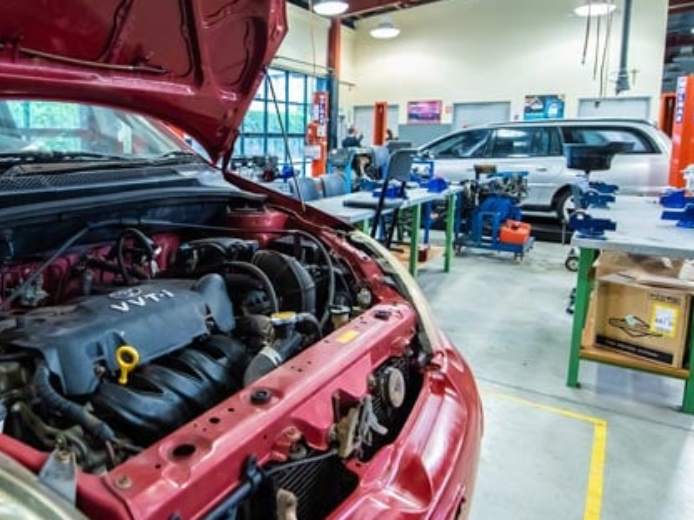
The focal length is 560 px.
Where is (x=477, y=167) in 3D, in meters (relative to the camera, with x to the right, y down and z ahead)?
(1.43, -1.12, 6.93)

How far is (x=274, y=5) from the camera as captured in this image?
5.56 ft

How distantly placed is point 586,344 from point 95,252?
2596 millimetres

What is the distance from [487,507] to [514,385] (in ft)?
3.68

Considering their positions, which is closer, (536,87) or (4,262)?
(4,262)

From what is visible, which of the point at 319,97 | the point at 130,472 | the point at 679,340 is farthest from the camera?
the point at 319,97

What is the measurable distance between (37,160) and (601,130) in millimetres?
7663

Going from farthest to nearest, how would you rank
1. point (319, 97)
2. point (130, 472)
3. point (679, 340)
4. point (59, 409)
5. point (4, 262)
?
point (319, 97), point (679, 340), point (4, 262), point (59, 409), point (130, 472)

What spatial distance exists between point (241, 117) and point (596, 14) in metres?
10.4

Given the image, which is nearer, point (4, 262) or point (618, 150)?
point (4, 262)

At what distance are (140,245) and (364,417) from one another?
2.68 feet

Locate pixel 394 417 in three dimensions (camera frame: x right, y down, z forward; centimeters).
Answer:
(9, 34, 134)

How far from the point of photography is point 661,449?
2.78m

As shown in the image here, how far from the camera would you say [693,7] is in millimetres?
15743

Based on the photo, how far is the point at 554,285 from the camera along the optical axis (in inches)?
210

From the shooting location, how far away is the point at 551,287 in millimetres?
5251

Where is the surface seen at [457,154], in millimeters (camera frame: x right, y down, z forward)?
(1488, -1573, 8505)

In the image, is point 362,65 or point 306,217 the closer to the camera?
point 306,217

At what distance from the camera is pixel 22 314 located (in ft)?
3.68

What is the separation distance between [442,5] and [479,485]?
12272mm

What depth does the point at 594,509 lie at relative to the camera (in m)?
2.29

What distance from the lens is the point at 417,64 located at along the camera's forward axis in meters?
13.2

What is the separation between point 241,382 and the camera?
1203 millimetres
